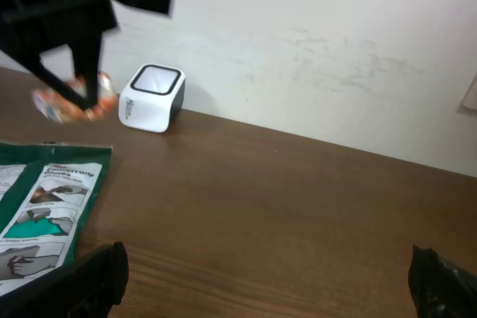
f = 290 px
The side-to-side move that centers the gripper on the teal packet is 26.1 centimetres left.
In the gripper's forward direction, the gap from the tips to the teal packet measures 22.1 centimetres.
